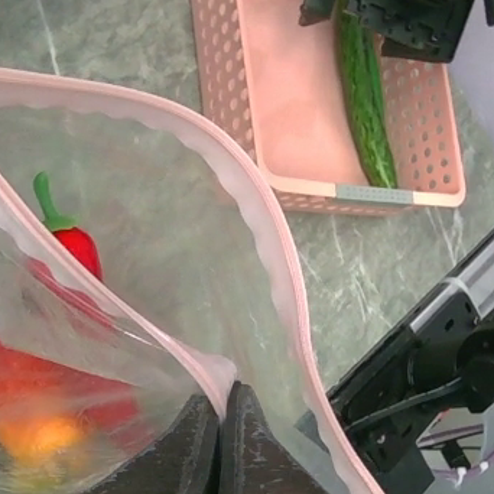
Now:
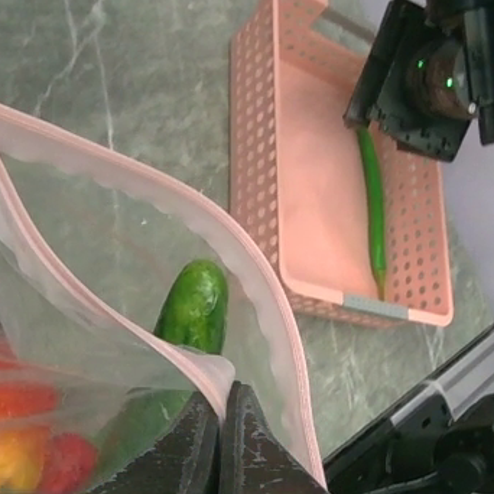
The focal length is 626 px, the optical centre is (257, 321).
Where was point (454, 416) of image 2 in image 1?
[480, 314]
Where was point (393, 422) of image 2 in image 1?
[413, 329]
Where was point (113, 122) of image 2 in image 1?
[54, 39]
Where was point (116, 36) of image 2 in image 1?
out of view
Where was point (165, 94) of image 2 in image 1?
out of view
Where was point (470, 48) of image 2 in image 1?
out of view
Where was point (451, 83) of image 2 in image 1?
out of view
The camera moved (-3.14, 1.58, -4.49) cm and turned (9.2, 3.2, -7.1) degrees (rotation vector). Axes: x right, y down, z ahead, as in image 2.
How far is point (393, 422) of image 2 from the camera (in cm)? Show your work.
Same point in image 1: (413, 329)
Lens distortion: small
With the camera's turn undone = (413, 329) rotated by (-9.2, -3.2, 7.1) degrees = (370, 447)
Disparity in y = 447 - 422 = 25 px
Pixels from centre = 447 - 321 = 126 px
Depth = (focal length · move down - pixels from centre · move ahead) / disparity = (626 · 1.58 - 126 · (-4.49)) / 25 = (989.08 - (-565.74)) / 25 = 1554.82 / 25 = 62.2 cm
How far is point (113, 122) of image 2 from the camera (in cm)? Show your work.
Same point in image 1: (54, 39)
Lens distortion: small
With the camera's turn undone = (54, 39) rotated by (-9.2, -3.2, 7.1) degrees = (57, 125)
Disparity in x = 57 - 113 = -56 px
Pixels from centre = 57 - 257 = -200 px
Depth = (focal length · move right - pixels from centre · move ahead) / disparity = (626 · (-3.14) - (-200) · (-4.49)) / (-56) = (-1965.64 - 898) / (-56) = -2863.64 / (-56) = 51.1 cm
